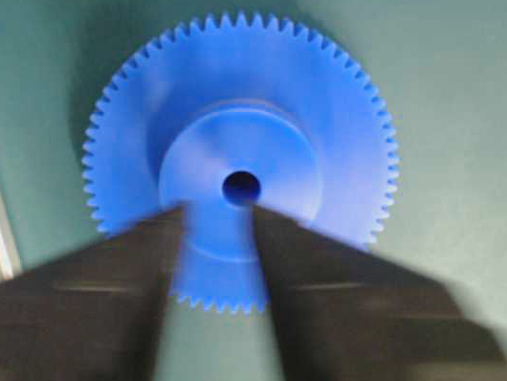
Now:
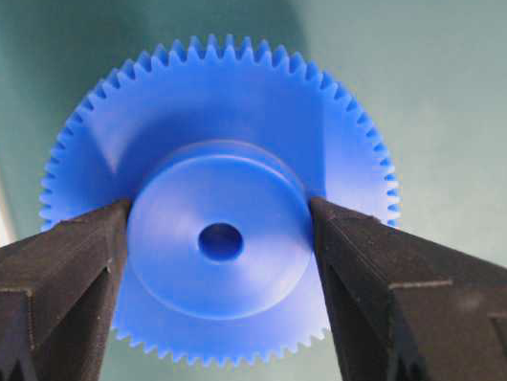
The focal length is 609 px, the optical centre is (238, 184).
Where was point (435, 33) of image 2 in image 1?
[468, 27]
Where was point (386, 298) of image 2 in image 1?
on the gripper
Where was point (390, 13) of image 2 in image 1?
[418, 8]
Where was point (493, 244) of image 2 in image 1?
out of view
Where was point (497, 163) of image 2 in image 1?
out of view
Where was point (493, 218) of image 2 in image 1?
out of view
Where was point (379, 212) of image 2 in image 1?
moved
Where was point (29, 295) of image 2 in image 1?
on the gripper
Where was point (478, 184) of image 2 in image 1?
out of view
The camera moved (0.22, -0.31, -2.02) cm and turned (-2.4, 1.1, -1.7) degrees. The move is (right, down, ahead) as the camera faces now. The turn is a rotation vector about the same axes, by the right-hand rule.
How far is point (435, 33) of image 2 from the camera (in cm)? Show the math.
Same point in image 1: (468, 27)
Lens distortion: small
Corrected for the turn = (468, 27) rotated by (2.4, -1.1, 1.7) degrees = (462, 8)
Disparity in x = 462 − 435 = 27 px
Pixels from centre = 462 − 238 = 224 px
Depth = (focal length × move right − pixels from centre × move ahead) / disparity = (609 × 0.22 − 224 × (-2.02)) / 27 = (133.98 − (-452.48)) / 27 = 586.46 / 27 = 21.7 cm
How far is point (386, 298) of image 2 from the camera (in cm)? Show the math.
Same point in image 1: it moves with the camera, so can't triangulate
Depth ≈ 10.0 cm
